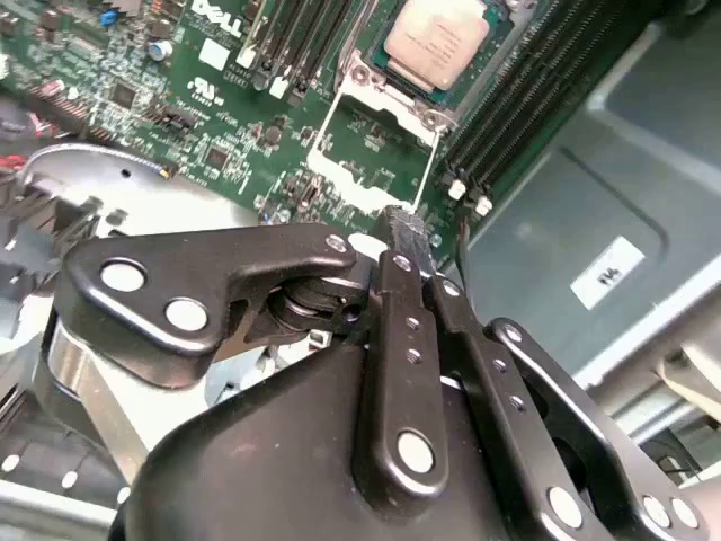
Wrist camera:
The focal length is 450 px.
Tell me which of point [683, 186] and point [377, 143] is more distant from the lens. point [377, 143]
